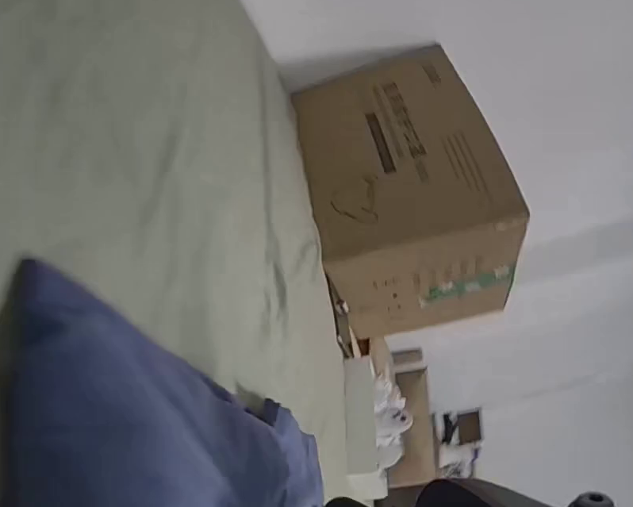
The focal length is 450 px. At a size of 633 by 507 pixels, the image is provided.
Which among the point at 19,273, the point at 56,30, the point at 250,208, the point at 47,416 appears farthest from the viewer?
the point at 250,208

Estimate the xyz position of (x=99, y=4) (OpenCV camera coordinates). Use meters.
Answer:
(-0.182, -0.238, 0.344)

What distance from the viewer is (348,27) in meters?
1.174

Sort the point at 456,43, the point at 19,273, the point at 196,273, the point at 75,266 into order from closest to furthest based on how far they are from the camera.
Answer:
the point at 19,273, the point at 75,266, the point at 196,273, the point at 456,43

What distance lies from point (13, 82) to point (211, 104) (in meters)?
0.385

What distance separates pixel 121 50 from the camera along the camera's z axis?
358 millimetres

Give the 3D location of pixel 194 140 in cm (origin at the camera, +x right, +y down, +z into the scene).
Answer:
(-12.6, -12.3, 46.6)

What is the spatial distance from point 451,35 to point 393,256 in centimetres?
72.7

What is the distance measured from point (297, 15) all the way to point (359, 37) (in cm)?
19.8

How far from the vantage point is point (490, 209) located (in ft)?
3.186

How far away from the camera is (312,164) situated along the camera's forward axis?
1.166 meters

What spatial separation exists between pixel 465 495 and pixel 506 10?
4.811ft

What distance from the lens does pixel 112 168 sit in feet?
0.935

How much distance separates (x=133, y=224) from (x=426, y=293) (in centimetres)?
103.5

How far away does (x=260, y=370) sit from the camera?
451 millimetres

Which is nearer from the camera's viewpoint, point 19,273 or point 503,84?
point 19,273

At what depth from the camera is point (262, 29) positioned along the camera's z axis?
3.670 feet

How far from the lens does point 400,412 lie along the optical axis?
3.280 ft

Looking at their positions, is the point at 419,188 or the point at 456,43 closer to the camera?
the point at 419,188

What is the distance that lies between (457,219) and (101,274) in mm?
869

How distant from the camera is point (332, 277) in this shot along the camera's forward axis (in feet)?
3.499

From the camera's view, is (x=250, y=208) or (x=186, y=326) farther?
(x=250, y=208)

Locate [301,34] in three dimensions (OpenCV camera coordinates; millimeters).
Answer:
(-10, -595, 1162)
